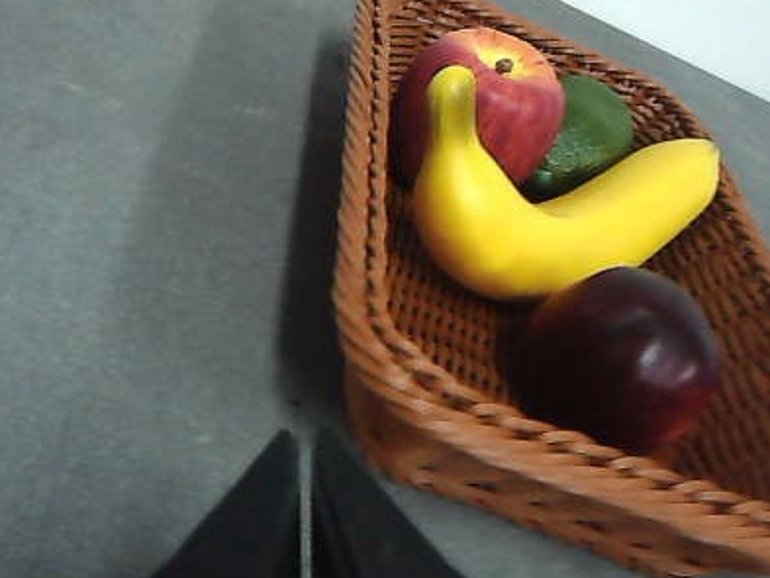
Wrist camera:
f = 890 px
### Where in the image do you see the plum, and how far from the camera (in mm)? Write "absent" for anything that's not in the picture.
[620, 353], 283 mm

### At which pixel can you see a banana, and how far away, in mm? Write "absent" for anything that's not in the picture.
[528, 224], 322 mm

